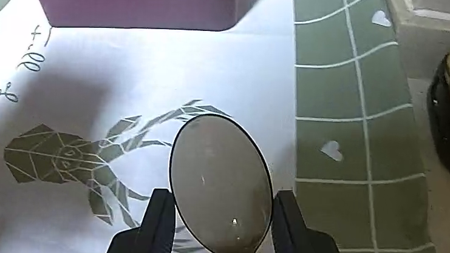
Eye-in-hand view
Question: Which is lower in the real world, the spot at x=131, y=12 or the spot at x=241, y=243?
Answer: spot at x=131, y=12

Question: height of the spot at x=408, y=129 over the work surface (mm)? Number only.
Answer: 21

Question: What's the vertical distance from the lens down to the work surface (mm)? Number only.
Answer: 208

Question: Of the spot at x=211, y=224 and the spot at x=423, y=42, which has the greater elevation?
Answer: spot at x=211, y=224

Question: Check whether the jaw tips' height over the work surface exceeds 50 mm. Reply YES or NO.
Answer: YES

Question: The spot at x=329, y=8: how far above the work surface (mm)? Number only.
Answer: 18

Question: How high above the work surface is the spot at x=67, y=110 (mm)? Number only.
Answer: 0

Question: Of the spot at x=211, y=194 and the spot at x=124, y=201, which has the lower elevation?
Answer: spot at x=124, y=201

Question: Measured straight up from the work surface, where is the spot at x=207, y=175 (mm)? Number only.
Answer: 89

